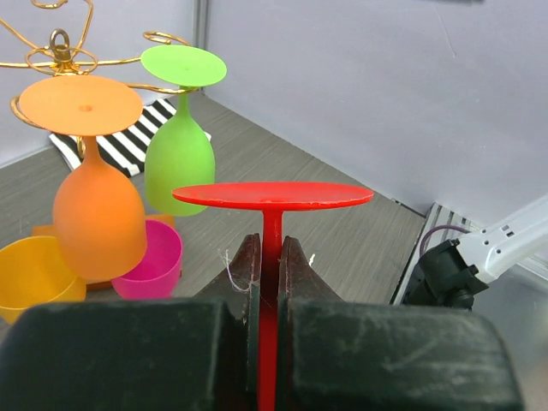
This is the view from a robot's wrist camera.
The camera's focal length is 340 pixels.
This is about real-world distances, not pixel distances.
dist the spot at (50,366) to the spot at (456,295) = 53.4 centimeters
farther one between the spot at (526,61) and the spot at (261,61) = the spot at (261,61)
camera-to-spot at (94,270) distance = 30.7 centimeters
